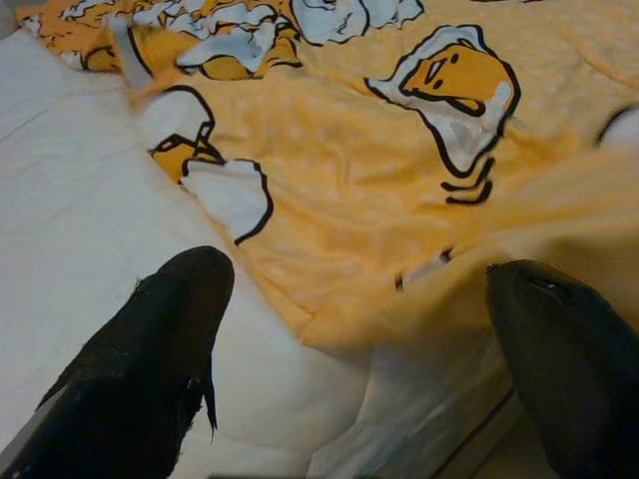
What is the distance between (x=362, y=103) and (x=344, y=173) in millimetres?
77

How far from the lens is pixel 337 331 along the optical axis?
0.267 meters

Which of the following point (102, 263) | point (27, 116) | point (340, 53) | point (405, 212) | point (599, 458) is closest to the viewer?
point (599, 458)

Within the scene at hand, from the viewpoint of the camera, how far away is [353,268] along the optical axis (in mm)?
289

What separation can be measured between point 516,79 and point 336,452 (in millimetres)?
338

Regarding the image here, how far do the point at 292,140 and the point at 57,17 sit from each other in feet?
2.834

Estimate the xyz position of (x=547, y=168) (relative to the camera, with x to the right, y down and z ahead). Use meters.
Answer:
(0.179, -0.059, 0.318)

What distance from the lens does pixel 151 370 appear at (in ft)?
0.204

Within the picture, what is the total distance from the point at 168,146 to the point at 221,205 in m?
0.110

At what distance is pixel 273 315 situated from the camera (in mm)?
287

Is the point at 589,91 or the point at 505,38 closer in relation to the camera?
the point at 589,91

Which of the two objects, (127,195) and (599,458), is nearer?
(599,458)

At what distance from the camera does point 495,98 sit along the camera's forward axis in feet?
1.154

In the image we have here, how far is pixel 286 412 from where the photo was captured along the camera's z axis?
0.261 metres

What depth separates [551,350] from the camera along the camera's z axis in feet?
0.249

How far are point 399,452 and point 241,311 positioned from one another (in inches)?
6.45

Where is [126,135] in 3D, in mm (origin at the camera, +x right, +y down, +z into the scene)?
(-236, -132, 497)

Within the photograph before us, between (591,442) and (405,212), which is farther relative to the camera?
(405,212)

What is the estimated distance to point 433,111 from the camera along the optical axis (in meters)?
0.353

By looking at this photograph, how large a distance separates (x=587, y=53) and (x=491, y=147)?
138mm

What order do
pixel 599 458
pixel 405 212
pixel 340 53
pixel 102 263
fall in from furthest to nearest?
pixel 340 53
pixel 102 263
pixel 405 212
pixel 599 458

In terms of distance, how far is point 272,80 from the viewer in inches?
14.89

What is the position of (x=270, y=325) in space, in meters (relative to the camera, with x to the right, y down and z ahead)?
(-0.035, 0.057, 0.283)
